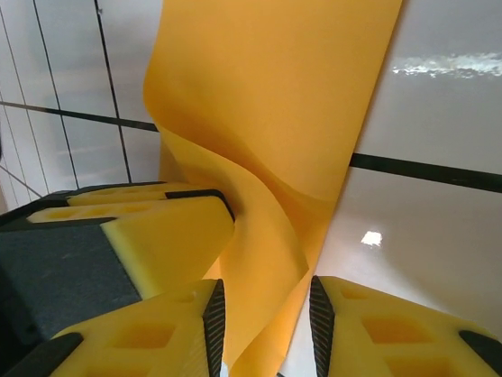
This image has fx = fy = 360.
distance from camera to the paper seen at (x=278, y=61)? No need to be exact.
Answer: approximately 11 cm
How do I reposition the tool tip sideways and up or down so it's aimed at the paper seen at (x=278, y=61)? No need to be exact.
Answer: right: 0 cm; up: 5 cm
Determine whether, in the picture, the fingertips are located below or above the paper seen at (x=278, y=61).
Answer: below
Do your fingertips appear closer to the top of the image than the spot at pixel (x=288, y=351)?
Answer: yes
